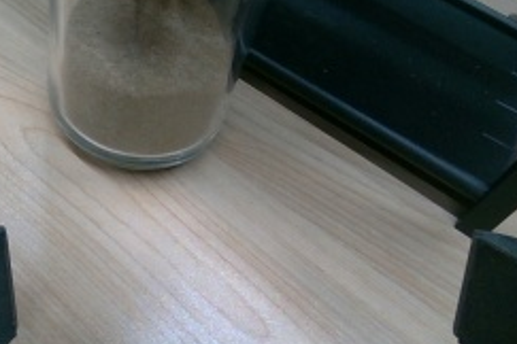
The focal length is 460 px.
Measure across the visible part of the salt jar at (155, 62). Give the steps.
Real size ≈ 5.6 cm
Opposite edges: (52, 62), (239, 62)
Apparent size = 239 − 52 = 187 px
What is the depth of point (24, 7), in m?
0.205
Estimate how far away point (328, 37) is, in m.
0.231
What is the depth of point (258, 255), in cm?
14.5
